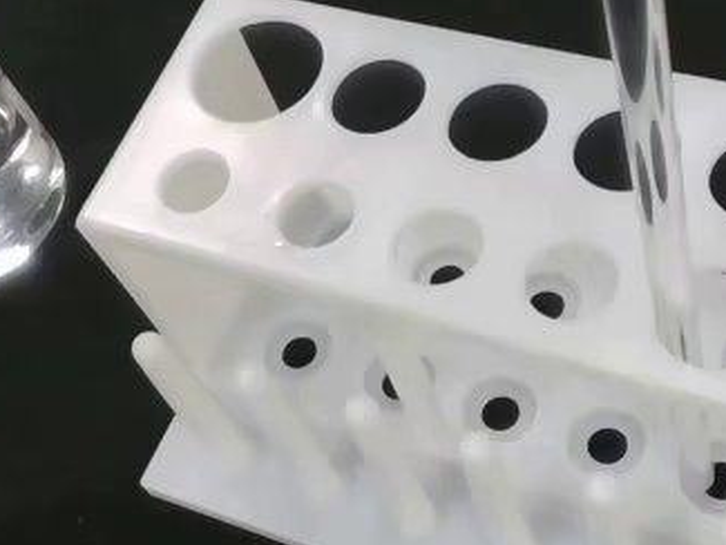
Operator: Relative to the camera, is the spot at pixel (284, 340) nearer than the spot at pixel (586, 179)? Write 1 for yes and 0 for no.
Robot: 0
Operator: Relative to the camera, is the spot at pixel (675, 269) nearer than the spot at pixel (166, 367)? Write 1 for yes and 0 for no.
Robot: 1
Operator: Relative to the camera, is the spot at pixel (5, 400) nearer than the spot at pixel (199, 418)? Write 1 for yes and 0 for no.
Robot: 0
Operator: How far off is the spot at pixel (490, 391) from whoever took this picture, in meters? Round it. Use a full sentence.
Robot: The range from the camera to the spot at pixel (490, 391) is 0.34 metres.
